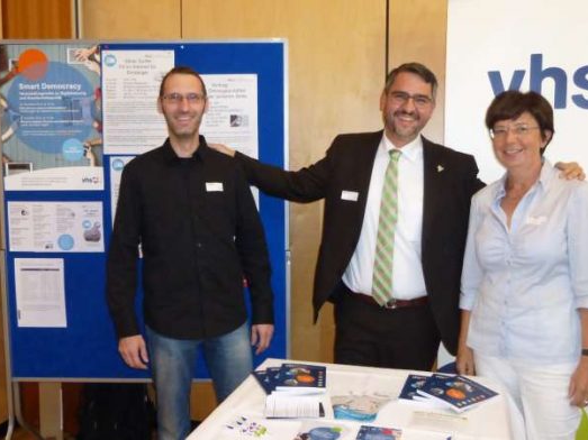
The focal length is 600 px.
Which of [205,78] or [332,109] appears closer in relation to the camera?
[205,78]

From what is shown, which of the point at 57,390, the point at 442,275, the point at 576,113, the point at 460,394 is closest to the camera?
the point at 460,394

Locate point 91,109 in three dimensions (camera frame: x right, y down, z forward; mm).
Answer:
(-892, -488, 2619)

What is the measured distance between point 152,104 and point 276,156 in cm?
59

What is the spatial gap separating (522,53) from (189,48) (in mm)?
1409

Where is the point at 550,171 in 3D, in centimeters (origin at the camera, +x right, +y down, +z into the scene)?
(78, -15, 182)

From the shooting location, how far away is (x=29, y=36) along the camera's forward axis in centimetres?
306

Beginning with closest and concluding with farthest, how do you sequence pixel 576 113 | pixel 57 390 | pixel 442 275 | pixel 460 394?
pixel 460 394, pixel 442 275, pixel 576 113, pixel 57 390

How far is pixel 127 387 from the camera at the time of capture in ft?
9.63

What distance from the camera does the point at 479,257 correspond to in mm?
1896

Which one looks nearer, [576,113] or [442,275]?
[442,275]

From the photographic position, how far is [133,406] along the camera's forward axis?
2921mm

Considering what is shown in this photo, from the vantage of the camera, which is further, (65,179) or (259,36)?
(259,36)

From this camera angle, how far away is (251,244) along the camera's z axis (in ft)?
7.31

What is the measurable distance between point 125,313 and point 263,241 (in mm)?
561

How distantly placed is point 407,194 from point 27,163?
65.7 inches

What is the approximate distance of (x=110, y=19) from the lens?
3.24m

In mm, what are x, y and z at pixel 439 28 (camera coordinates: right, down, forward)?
(723, -956, 2991)

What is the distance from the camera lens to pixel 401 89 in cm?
214

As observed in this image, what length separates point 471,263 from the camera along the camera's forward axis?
6.53 feet

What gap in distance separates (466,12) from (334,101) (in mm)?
819

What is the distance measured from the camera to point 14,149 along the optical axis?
2627mm

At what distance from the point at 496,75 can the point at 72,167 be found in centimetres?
188
